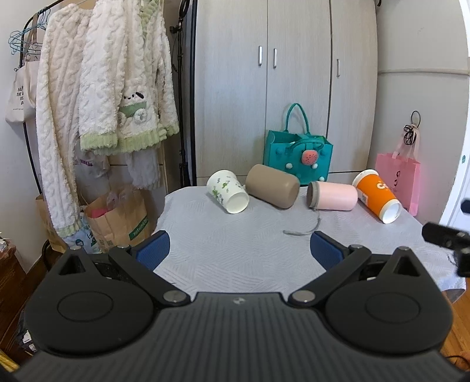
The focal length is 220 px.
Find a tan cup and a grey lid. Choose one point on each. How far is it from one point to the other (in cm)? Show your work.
Tan cup: pixel (272, 190), depth ≈ 46.6 cm
Grey lid: pixel (313, 195), depth ≈ 44.4 cm
Difference across the image ≈ 8.7 cm
Depth difference = 46.6 - 44.4 = 2.2 cm
Total distance = sqrt(difference across the image^2 + depth difference^2) = sqrt(8.7^2 + 2.2^2) = 9.0 cm
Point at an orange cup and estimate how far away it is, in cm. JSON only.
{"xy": [377, 195], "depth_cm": 42.7}
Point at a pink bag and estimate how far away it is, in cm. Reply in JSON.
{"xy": [398, 179], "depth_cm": 87.1}
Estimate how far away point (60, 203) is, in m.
0.61
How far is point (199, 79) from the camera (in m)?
0.91
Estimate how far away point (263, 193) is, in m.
0.48
